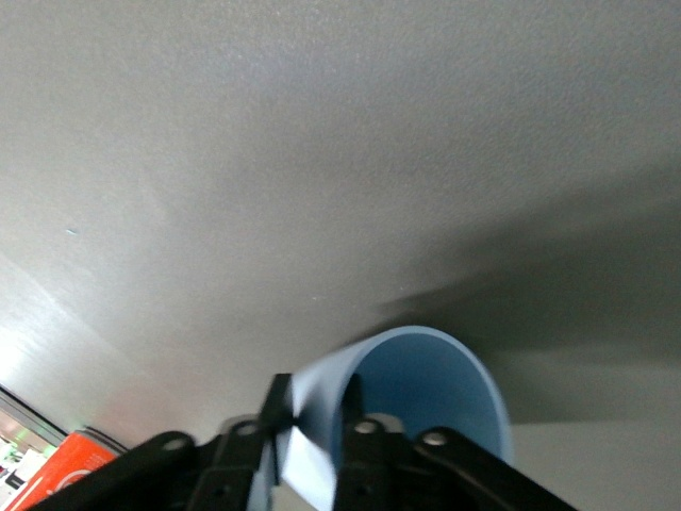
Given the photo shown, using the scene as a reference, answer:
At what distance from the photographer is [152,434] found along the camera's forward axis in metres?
0.573

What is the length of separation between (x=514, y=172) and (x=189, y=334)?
24.6 cm

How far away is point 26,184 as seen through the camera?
250mm

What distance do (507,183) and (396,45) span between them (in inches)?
1.97

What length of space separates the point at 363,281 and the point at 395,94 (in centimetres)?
8.2

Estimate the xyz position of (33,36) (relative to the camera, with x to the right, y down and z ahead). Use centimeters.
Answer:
(-12.5, -9.0, 16.5)

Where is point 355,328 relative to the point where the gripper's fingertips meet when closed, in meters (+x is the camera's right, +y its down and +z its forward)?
(0.016, -0.029, 0.036)

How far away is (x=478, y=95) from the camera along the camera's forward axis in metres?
0.109

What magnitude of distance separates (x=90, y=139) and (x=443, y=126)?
0.550ft

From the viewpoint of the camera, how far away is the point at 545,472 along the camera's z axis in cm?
21.2

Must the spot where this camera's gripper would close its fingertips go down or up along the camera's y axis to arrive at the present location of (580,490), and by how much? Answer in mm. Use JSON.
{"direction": "down", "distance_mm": 55}

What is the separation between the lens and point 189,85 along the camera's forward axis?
0.485 ft

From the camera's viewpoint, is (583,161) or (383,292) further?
(383,292)

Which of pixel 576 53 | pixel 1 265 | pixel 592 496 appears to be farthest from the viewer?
pixel 1 265

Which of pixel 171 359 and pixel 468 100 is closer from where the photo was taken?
pixel 468 100

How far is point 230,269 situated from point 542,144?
0.157 meters

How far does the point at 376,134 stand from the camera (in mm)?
129

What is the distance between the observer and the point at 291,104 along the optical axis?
0.135 metres

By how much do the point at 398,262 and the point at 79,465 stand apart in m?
0.831

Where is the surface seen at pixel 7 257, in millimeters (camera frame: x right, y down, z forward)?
(-287, -3, 349)

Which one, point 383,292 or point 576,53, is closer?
point 576,53

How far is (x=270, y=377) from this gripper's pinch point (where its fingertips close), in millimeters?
122

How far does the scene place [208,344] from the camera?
28.9cm

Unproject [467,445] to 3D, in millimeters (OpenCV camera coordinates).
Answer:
(33, 49, 108)

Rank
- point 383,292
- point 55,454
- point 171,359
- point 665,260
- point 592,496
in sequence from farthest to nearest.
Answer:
1. point 55,454
2. point 171,359
3. point 592,496
4. point 383,292
5. point 665,260

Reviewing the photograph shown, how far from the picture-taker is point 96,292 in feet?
1.033

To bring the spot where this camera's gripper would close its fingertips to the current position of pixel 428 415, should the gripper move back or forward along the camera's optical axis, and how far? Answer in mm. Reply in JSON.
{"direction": "forward", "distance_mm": 21}
